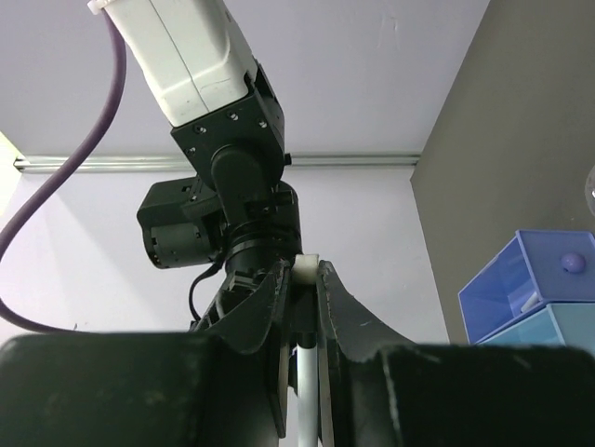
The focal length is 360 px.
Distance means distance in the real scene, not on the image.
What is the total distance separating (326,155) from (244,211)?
0.647 metres

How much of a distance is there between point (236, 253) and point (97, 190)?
28.41 inches

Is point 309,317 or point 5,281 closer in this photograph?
point 309,317

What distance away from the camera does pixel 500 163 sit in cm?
51.3

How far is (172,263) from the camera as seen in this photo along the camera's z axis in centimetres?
29.0

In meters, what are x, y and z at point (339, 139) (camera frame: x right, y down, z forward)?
(0.086, -0.194, 0.831)

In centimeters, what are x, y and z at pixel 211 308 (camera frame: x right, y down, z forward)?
(-5.3, 4.9, 21.1)

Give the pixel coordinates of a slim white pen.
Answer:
[304, 372]

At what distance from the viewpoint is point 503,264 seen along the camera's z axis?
0.412 metres

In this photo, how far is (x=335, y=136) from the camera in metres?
0.822

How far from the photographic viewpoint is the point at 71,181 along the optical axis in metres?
0.837

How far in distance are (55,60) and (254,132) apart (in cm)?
61.1

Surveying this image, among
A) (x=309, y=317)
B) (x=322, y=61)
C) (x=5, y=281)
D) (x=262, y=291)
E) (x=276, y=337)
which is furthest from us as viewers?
(x=5, y=281)

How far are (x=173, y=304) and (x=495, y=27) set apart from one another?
71.3 centimetres

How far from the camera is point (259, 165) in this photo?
8.84 inches

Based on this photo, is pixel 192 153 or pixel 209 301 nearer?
pixel 192 153

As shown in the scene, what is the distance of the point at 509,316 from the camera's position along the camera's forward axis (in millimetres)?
485

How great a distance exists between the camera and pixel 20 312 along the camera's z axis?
677 millimetres
